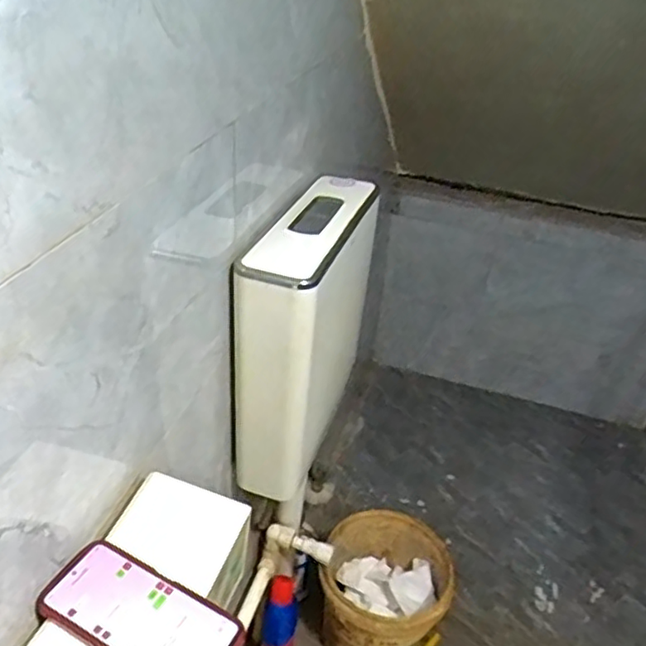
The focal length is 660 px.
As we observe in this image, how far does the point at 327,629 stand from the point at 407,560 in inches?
8.95

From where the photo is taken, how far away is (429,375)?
2239mm

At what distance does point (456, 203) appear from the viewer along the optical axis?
1.953 meters

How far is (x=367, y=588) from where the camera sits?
55.49 inches

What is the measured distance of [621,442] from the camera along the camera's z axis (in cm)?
220.7

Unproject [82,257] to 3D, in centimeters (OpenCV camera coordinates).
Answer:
(-18.5, -5.1, 49.9)

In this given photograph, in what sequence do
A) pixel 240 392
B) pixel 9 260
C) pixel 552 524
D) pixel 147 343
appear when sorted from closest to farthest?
pixel 9 260
pixel 147 343
pixel 240 392
pixel 552 524

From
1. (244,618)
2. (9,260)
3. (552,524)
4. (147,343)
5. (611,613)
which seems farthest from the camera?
(552,524)

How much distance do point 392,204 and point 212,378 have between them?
129.5 centimetres

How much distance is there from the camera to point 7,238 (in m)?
0.415

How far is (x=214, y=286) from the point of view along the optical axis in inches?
30.38

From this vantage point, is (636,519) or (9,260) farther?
(636,519)

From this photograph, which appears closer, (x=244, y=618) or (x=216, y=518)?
(x=216, y=518)

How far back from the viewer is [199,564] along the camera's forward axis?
651 mm

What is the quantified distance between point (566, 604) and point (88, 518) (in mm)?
1381

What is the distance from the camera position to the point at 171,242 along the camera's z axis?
643 mm

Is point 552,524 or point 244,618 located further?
point 552,524

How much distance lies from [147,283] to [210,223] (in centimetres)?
14.3

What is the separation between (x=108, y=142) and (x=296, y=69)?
1.557 feet

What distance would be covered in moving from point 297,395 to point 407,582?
0.707 metres

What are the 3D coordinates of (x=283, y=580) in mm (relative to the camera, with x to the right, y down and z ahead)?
(-75, 487, 1237)

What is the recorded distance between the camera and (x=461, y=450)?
2.037m

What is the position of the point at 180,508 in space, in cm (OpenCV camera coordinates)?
(-14.4, 18.9, 65.9)
